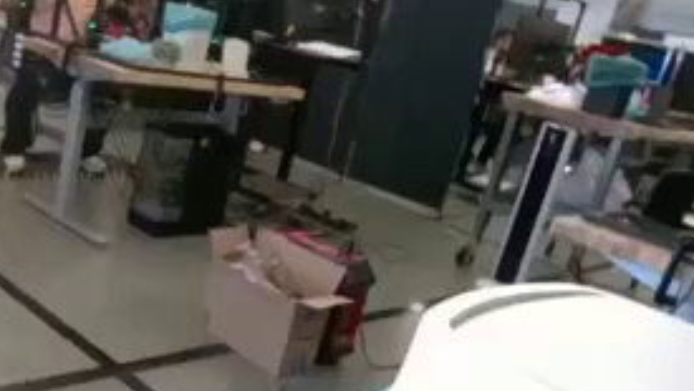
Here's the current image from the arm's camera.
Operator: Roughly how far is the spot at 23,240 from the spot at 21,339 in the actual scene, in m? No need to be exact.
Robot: 1.0
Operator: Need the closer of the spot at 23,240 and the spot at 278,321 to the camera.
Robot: spot at 278,321
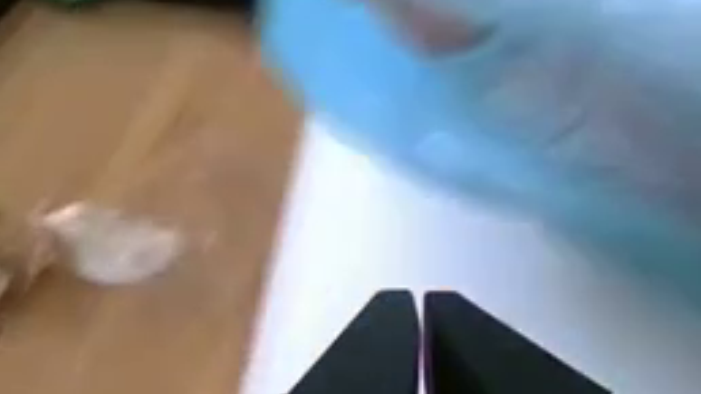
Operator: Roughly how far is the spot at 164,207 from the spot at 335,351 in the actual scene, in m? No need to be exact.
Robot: 0.4
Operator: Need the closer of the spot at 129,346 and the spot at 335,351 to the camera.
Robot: spot at 335,351
